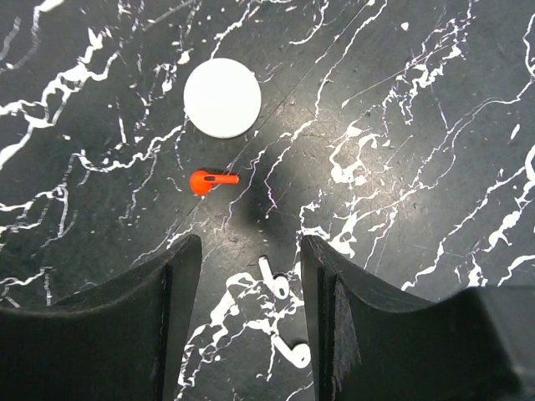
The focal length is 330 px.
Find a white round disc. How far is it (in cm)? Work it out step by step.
Location: (221, 91)
Edge pixels: (222, 58), (222, 138)
Size in the image = 138 - 58 = 80 px
Actual size: about 4.9 cm
Depth = focal length * actual size / size in the image = 330 * 4.9 / 80 = 20.2 cm
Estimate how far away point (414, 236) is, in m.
0.233
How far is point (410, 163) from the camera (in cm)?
22.5
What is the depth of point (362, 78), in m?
0.218
